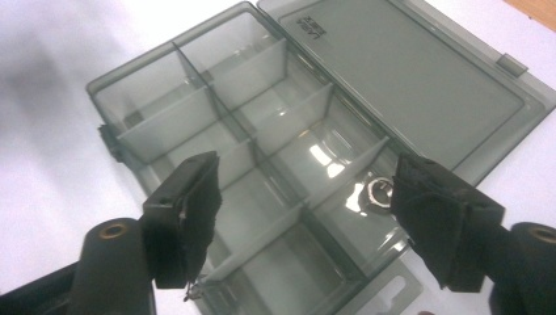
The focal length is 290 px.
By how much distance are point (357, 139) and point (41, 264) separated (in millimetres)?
226

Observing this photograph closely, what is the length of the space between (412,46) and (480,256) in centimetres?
21.8

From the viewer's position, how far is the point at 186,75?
0.227 metres

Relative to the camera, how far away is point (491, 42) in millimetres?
241

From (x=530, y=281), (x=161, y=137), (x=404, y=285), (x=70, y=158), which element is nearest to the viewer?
(x=530, y=281)

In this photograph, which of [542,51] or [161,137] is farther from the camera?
[542,51]

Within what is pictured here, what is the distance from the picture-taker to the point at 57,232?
0.189 meters

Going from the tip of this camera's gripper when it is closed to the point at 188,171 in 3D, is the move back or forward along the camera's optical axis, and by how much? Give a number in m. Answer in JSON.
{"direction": "back", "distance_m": 0.031}

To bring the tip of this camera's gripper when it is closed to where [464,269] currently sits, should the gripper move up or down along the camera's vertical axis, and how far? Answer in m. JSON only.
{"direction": "down", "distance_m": 0.020}

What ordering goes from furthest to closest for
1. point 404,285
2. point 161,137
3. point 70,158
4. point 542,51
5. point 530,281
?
point 542,51 > point 70,158 > point 161,137 > point 404,285 > point 530,281

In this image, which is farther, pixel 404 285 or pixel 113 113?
pixel 113 113

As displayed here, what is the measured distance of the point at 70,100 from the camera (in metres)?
0.232

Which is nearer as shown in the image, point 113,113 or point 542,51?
point 113,113

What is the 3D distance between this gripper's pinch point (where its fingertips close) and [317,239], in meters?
0.083

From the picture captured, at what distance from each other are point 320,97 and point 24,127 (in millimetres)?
231

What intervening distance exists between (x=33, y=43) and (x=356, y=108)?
29.2 cm

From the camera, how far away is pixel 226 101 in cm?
20.5

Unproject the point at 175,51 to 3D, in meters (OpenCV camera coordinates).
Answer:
(-0.073, -0.075, 0.203)

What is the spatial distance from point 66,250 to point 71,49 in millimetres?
178

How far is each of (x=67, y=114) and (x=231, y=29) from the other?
147 mm

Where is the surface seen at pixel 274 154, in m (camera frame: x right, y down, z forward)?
(-0.002, -0.002, 0.204)

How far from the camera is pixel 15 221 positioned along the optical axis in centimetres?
19.4

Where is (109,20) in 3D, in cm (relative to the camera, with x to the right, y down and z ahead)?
(-15.8, -12.9, 26.6)

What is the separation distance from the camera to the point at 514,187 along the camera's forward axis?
19.0cm

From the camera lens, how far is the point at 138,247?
0.059 m

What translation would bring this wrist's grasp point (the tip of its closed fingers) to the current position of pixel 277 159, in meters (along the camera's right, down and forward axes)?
(-0.009, -0.005, 0.091)

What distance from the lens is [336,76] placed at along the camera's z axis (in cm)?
22.7
